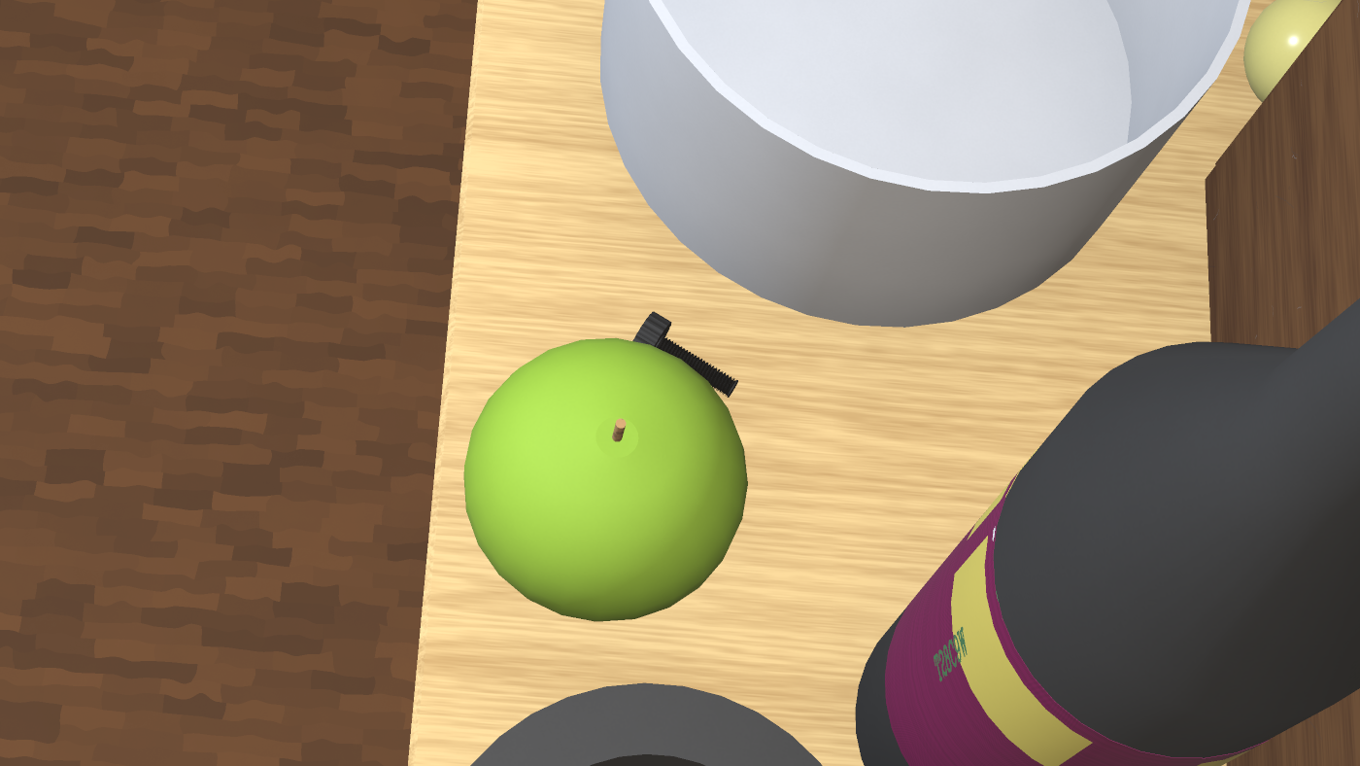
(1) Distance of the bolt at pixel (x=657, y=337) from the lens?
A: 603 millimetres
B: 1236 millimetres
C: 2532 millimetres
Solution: A
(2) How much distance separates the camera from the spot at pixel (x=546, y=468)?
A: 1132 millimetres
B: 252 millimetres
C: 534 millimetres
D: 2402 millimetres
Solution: C
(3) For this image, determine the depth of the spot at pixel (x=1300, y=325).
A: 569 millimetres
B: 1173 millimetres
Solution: A
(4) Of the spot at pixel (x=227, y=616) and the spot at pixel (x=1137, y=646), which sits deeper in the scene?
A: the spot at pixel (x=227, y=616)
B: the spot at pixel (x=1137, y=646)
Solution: A
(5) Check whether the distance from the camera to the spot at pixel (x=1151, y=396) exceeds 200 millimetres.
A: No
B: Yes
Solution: B
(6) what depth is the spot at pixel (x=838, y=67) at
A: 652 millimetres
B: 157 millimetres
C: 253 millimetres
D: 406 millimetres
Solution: A
